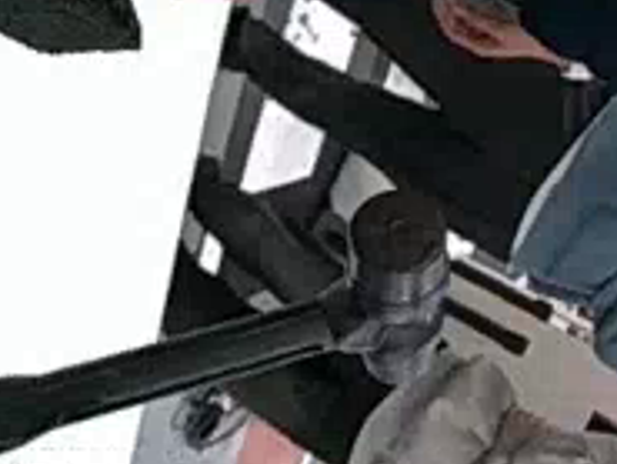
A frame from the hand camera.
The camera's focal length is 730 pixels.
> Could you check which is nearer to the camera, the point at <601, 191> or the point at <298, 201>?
The point at <601, 191>
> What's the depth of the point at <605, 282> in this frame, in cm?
~122 centimeters
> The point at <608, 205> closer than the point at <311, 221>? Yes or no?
Yes
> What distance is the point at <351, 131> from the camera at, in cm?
~148 centimeters
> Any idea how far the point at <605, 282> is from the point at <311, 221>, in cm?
~155 centimeters
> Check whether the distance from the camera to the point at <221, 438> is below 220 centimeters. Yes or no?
No
